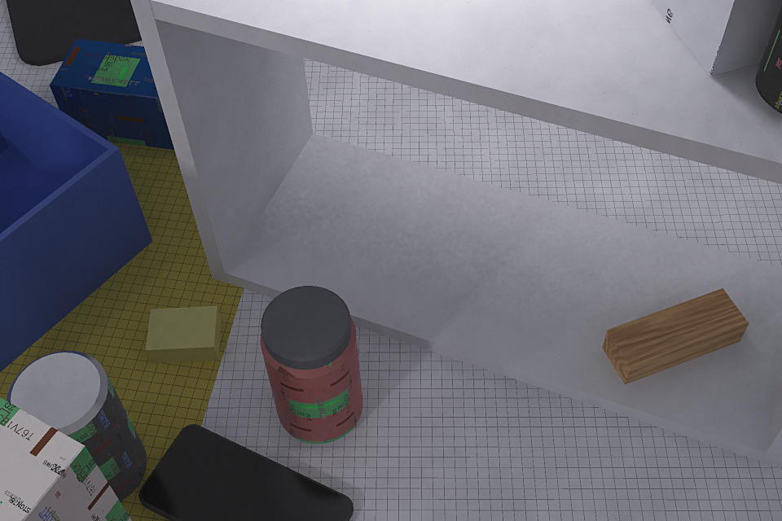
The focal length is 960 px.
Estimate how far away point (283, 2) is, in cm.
58.7
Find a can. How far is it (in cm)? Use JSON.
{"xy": [84, 413], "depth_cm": 62.1}
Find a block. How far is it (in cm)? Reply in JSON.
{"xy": [183, 334], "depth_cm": 77.5}
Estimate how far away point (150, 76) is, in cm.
89.0
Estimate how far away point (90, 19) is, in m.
1.03
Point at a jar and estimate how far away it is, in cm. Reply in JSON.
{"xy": [312, 363], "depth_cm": 64.3}
